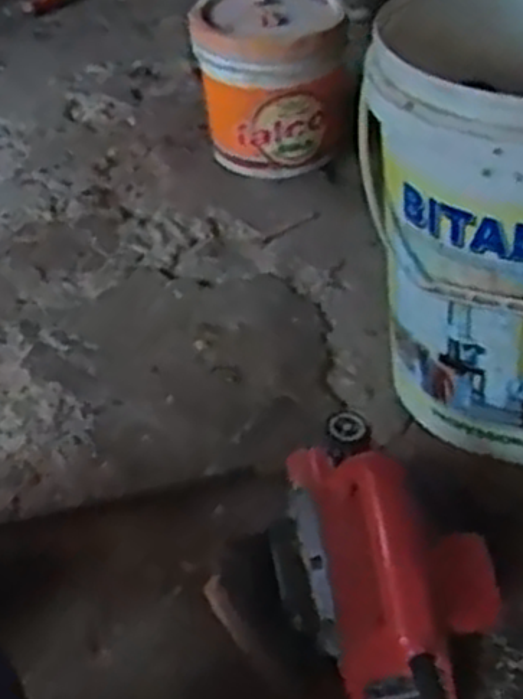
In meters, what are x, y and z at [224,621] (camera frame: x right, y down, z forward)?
(-0.029, 0.212, 0.839)

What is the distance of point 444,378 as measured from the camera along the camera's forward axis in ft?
3.086

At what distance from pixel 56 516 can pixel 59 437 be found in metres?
0.104

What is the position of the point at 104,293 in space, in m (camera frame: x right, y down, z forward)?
(-0.177, -0.065, 1.194)

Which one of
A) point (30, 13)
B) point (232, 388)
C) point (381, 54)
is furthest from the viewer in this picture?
point (30, 13)

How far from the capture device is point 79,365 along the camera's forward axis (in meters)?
1.099

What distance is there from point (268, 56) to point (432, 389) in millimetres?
495

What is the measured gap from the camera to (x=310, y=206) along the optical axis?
49.85 inches

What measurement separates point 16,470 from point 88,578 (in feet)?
0.528

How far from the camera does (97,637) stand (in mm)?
839

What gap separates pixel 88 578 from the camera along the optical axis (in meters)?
0.868

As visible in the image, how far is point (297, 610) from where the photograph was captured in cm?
77.8

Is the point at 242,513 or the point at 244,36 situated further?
the point at 244,36

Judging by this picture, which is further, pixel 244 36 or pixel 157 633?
pixel 244 36

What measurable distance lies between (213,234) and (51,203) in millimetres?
229

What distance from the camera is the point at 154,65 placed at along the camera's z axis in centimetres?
162.1

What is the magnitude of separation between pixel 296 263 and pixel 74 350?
0.284 m

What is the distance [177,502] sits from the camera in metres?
0.923

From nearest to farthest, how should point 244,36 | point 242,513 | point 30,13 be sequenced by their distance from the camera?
point 242,513 → point 244,36 → point 30,13

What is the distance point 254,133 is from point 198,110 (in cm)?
20.3

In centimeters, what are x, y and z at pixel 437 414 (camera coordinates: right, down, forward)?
(16.4, 5.9, 97.8)

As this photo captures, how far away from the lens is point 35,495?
0.955m

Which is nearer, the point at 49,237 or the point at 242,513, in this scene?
the point at 242,513
